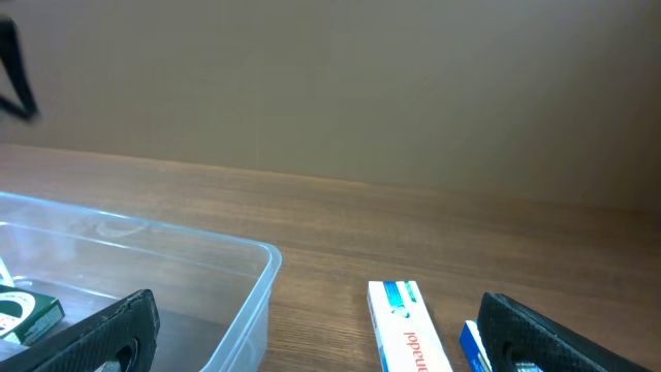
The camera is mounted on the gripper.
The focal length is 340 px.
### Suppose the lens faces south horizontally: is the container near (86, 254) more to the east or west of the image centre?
east

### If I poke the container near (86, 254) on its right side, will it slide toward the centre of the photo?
no

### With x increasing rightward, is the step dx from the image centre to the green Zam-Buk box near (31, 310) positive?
no

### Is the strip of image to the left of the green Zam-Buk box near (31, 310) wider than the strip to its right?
no

